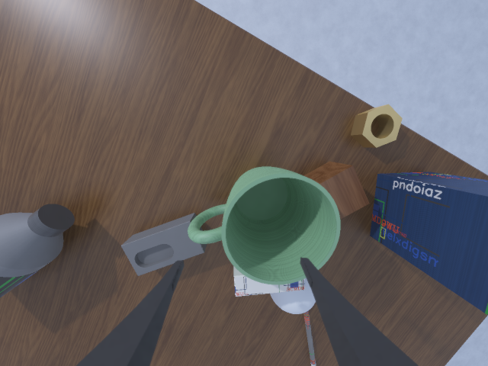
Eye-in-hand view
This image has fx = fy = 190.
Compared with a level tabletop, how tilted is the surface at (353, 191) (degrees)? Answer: 0°.
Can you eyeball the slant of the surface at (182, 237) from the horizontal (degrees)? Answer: 0°.
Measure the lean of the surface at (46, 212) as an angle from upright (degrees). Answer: 0°.
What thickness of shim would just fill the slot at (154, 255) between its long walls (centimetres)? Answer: 2 cm.
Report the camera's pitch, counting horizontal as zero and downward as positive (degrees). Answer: 78°.
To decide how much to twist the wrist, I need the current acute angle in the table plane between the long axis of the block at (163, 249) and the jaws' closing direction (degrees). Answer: 19°.
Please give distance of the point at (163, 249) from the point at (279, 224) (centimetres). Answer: 13 cm.
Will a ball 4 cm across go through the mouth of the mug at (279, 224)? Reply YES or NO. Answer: YES.
